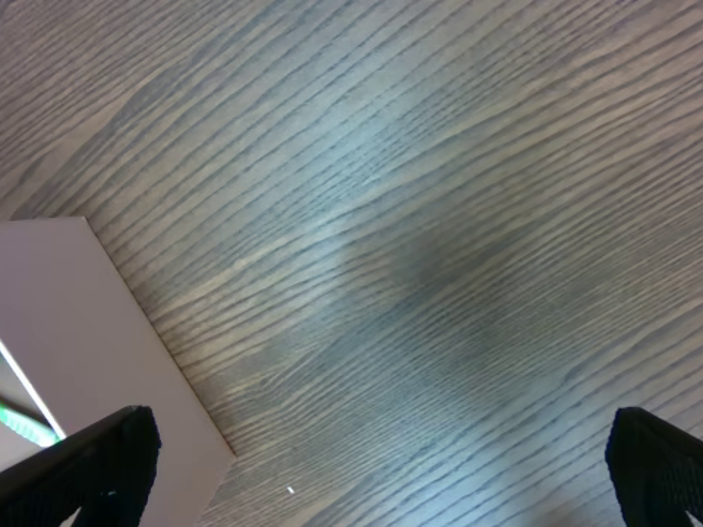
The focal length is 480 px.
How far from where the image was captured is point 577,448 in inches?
11.67

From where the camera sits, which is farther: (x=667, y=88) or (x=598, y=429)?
(x=598, y=429)

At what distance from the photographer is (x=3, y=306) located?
0.716 feet

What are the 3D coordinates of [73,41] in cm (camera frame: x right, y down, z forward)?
(-16.6, -13.3, 29.0)

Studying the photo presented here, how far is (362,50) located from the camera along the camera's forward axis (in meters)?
0.275

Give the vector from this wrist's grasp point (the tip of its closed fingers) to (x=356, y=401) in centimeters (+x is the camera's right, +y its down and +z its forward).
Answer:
(-0.1, 5.5, 21.1)

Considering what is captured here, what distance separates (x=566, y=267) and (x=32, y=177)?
1.098 ft

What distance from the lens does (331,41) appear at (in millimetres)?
276

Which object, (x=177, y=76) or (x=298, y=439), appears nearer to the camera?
(x=177, y=76)

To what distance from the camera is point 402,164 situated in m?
0.282

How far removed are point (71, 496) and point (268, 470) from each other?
0.267 metres

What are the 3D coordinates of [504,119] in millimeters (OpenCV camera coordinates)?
(90, -84, 272)

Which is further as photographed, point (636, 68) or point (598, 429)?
point (598, 429)

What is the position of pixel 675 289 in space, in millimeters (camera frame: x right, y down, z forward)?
(197, 16, 276)

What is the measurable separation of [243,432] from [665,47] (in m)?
0.346

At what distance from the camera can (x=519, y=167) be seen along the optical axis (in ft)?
0.903

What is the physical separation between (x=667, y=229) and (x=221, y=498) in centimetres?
33.3

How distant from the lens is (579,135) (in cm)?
26.9

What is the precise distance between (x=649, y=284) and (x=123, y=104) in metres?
0.337

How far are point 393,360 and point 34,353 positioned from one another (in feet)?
0.618

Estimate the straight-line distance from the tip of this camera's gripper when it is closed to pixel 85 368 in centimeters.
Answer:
20.2

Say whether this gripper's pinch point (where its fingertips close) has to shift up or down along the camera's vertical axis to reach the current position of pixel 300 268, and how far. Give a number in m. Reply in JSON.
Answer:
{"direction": "up", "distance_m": 0.031}

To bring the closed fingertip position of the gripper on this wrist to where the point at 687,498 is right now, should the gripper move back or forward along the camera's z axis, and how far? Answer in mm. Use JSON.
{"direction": "back", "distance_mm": 25}

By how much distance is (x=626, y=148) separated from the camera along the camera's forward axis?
268 millimetres

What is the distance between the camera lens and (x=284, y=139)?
287 mm
